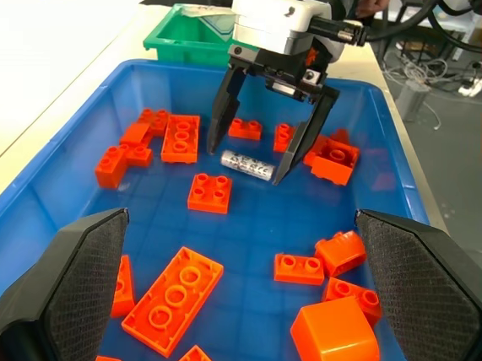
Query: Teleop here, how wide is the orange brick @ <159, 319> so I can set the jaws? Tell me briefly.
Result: Measured across, the orange brick @ <159, 319> comes to 3.1 cm.
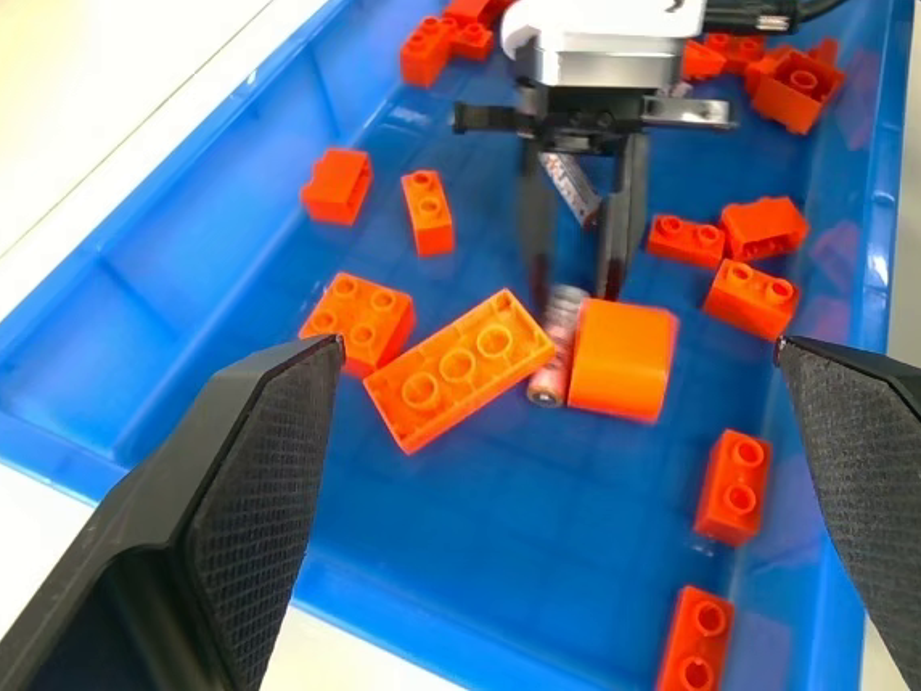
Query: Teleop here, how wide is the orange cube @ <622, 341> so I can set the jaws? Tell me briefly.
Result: Measured across, the orange cube @ <622, 341> comes to 3.0 cm.
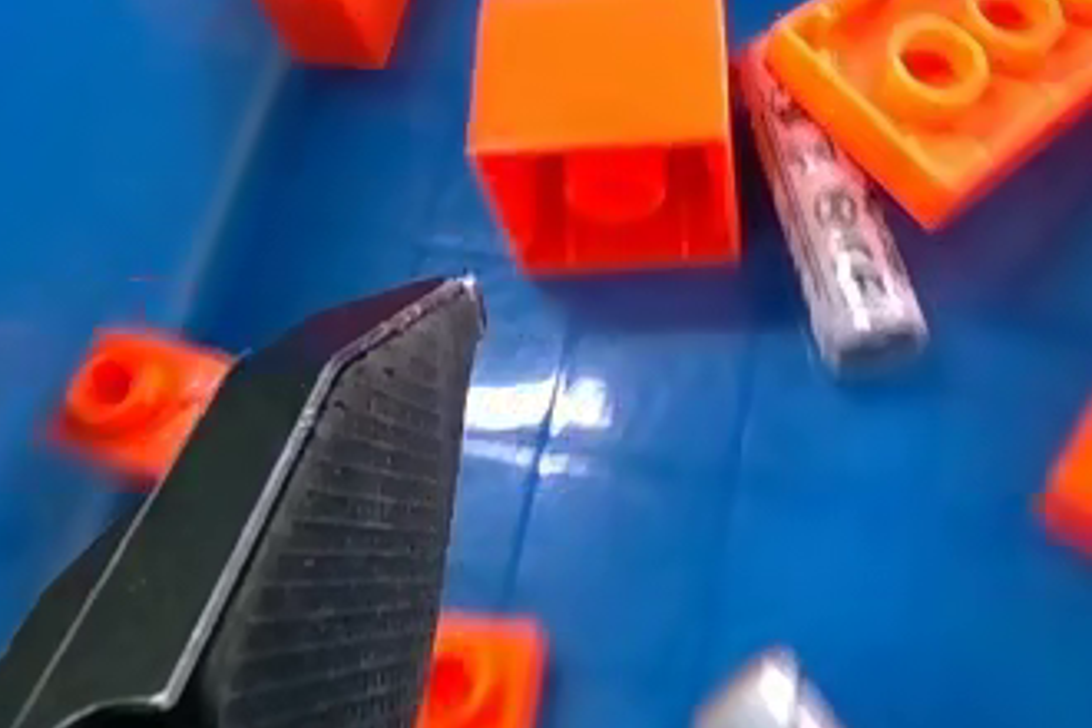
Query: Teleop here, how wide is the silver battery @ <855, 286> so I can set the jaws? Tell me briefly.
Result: Measured across, the silver battery @ <855, 286> comes to 1.3 cm.
